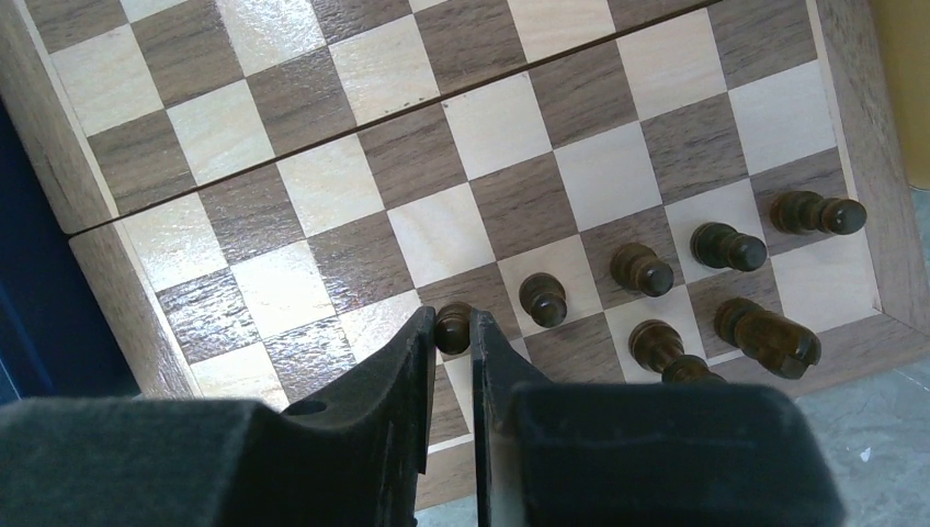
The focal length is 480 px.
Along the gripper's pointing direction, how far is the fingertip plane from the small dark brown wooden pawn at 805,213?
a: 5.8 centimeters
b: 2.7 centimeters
b
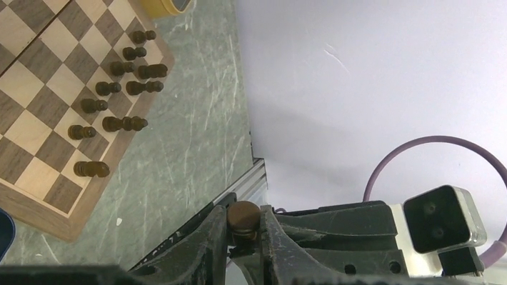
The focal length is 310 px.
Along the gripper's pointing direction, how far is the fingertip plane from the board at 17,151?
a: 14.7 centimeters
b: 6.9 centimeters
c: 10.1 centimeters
c
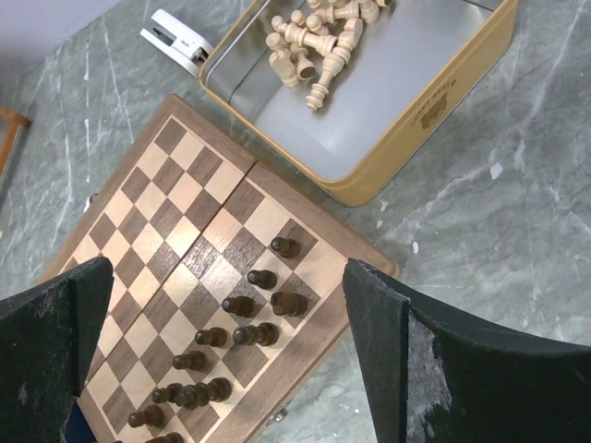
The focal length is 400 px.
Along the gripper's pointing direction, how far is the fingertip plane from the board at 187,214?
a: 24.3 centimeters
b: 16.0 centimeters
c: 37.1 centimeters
b
